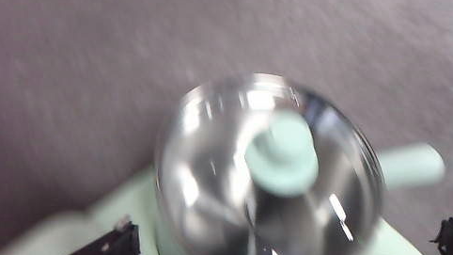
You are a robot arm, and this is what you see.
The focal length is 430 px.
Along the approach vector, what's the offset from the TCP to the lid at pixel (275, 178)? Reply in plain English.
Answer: The axial distance from the jaws to the lid at pixel (275, 178) is 13.5 cm.
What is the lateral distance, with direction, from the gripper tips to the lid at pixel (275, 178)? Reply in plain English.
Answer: Lining my fingers up with the lid at pixel (275, 178) takes a sideways move of 1.1 cm to the left.
